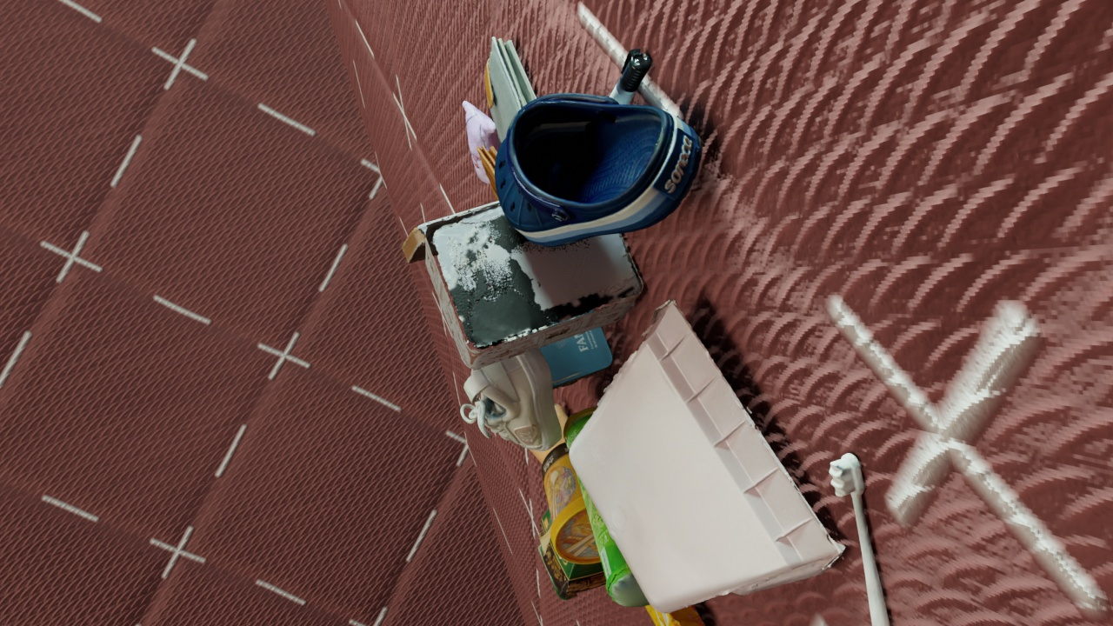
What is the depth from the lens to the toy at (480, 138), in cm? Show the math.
Edge pixels: (471, 103), (484, 183)
Real size across the line of sight ~ 10.7 cm
Size in the image = sqrt((484 - 471)**2 + (183 - 103)**2) = 81 px
Focal length ~ 800 px
Distance = focal length * real size / size in the image = 800 * 10.7 / 81 = 105.7 cm
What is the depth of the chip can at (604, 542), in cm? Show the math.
Edge pixels: (576, 412), (629, 606)
Real size across the line of sight ~ 21.4 cm
Size in the image = sqrt((629 - 576)**2 + (606 - 412)**2) = 201 px
Distance = focal length * real size / size in the image = 800 * 21.4 / 201 = 85.2 cm
